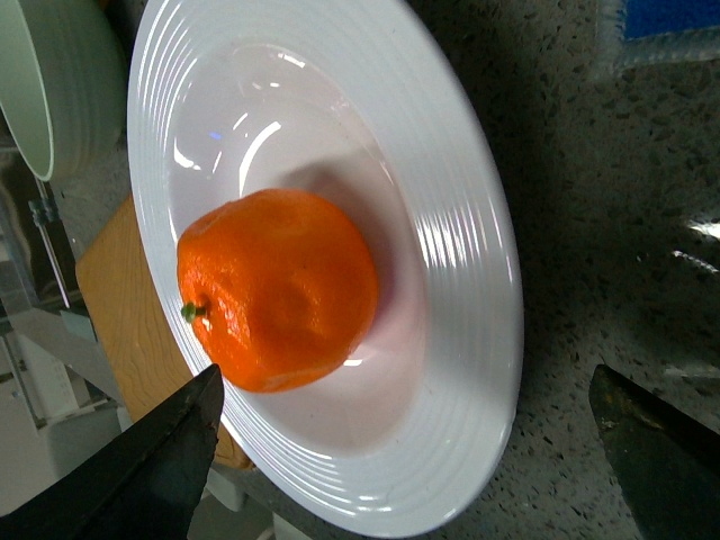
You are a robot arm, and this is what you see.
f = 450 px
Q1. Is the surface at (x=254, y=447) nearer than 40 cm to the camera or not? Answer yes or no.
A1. yes

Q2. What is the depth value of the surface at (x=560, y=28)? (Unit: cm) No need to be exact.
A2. 11 cm

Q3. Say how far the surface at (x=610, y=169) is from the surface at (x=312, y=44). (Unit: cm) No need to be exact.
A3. 8 cm

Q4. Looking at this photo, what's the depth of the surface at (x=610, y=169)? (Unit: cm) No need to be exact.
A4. 11 cm

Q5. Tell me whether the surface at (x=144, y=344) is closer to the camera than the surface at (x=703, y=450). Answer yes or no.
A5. no

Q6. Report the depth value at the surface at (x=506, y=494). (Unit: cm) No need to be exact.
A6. 16 cm

